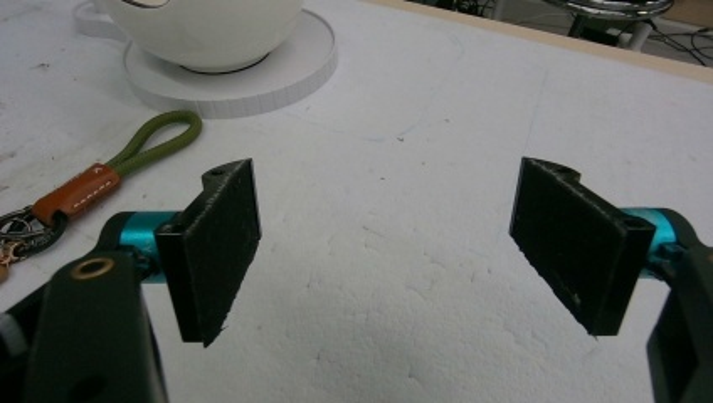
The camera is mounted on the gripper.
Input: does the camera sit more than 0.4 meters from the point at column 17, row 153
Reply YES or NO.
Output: NO
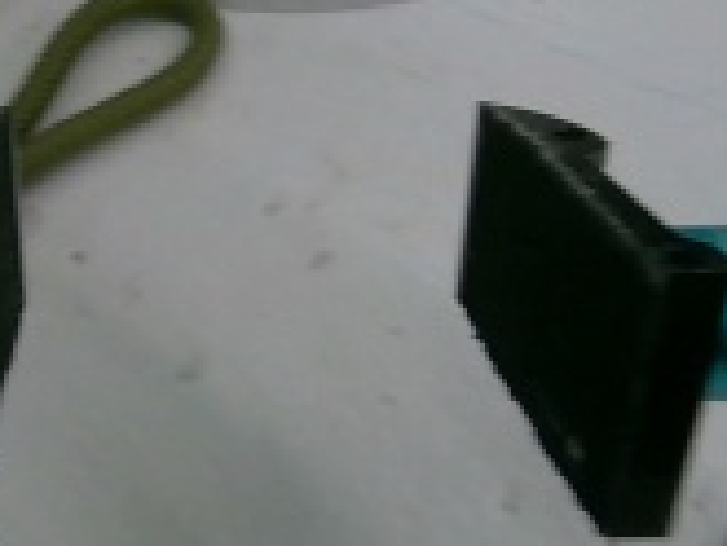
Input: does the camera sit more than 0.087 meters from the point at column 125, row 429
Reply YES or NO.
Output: YES
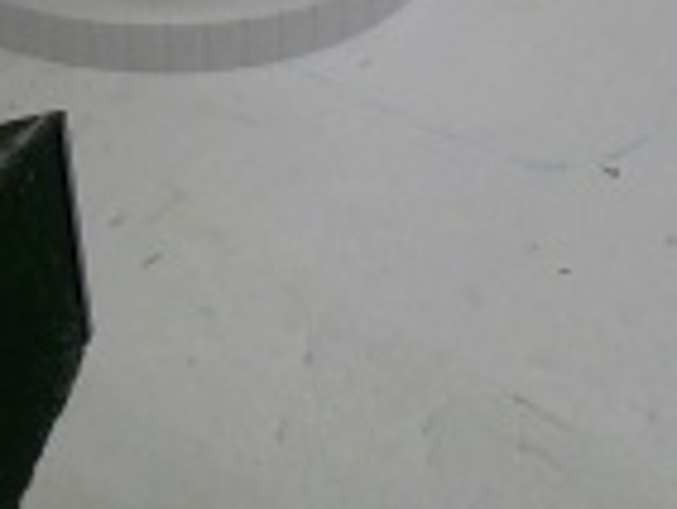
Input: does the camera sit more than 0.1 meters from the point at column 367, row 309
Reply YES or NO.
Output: YES
